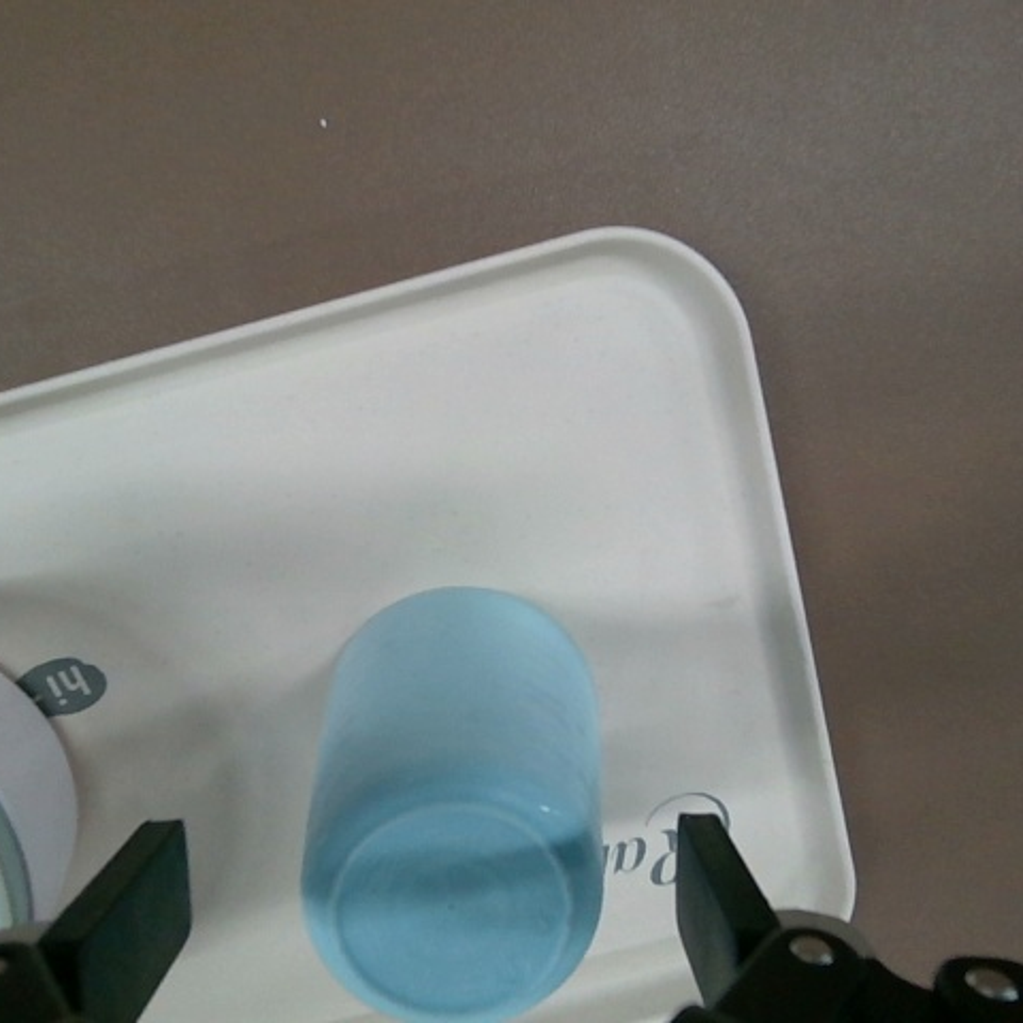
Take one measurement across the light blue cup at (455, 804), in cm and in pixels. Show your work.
True size ≈ 5.2 cm
Edges: (312, 804), (597, 804)
Size in pixels = 597 - 312 = 285 px
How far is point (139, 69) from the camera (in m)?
0.198
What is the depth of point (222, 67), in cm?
19.9
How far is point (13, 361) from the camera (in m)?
0.210
